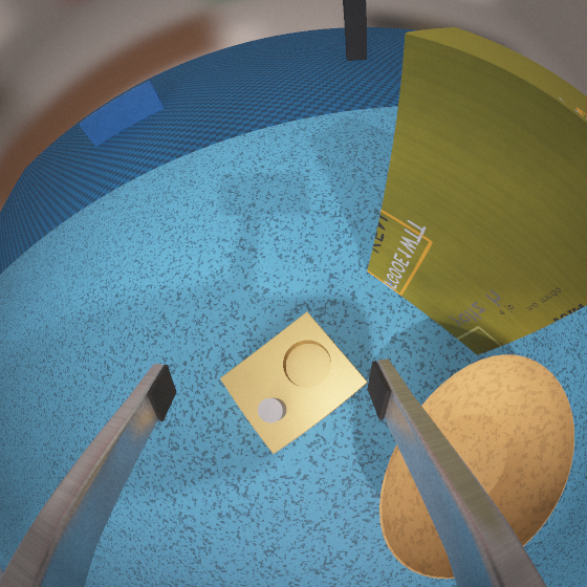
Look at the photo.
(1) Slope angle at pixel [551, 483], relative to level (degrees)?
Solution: 58°
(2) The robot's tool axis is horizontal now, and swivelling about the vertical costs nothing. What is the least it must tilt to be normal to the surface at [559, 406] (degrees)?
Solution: 27°
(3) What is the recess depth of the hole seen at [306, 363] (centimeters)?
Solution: 1.1 centimeters
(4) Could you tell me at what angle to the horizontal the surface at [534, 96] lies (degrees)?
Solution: 90°
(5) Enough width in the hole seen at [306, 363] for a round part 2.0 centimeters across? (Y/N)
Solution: Y
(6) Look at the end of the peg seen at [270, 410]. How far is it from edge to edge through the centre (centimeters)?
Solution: 1.4 centimeters
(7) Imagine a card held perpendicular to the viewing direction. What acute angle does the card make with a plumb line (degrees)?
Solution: 66°
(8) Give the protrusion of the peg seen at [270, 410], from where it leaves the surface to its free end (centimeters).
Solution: 1.3 centimeters
